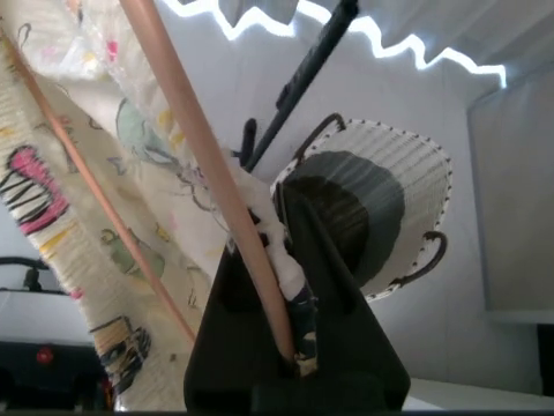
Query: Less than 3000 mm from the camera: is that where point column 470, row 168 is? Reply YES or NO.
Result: YES
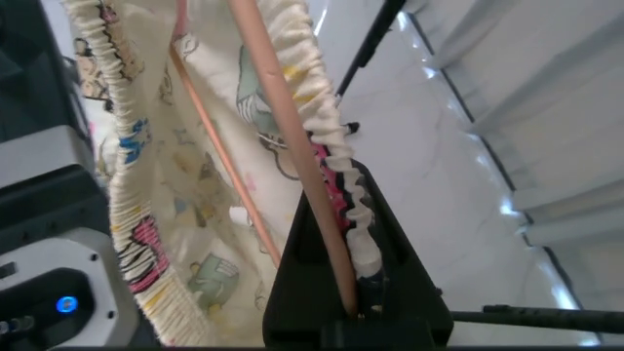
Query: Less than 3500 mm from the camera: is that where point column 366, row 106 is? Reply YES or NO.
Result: YES
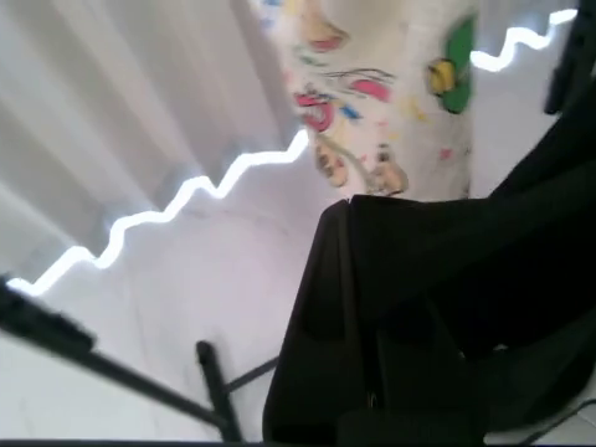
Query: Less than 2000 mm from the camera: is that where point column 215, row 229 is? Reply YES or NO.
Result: YES
